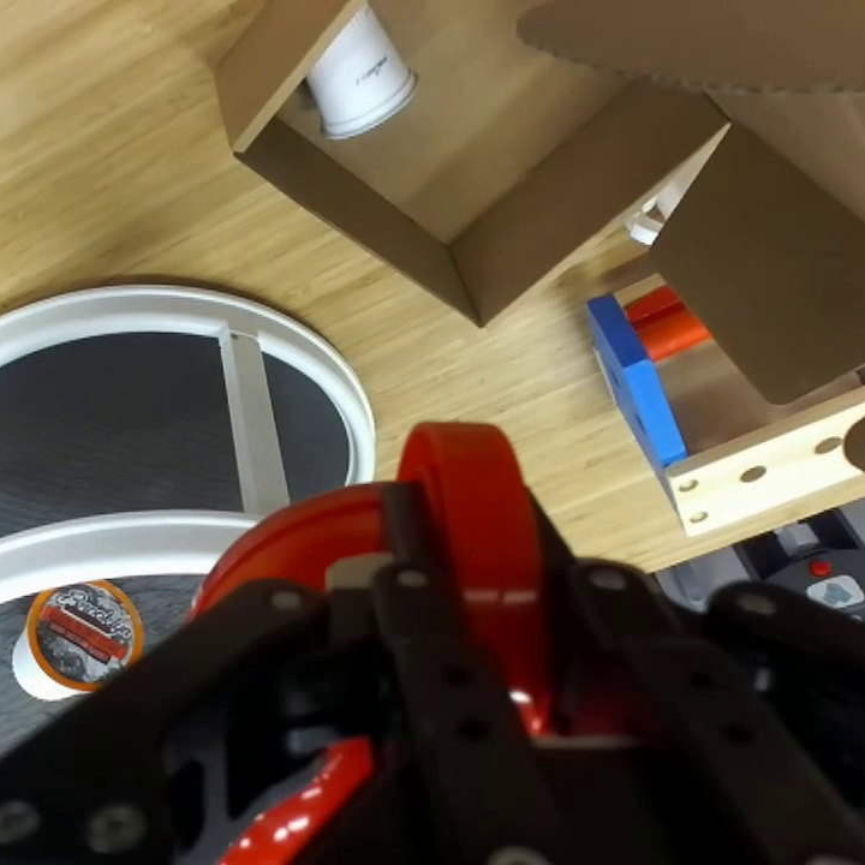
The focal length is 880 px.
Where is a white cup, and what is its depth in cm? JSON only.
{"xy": [361, 79], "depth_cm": 36.6}
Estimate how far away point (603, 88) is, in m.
0.43
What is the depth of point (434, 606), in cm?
12.1
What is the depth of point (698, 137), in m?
0.40
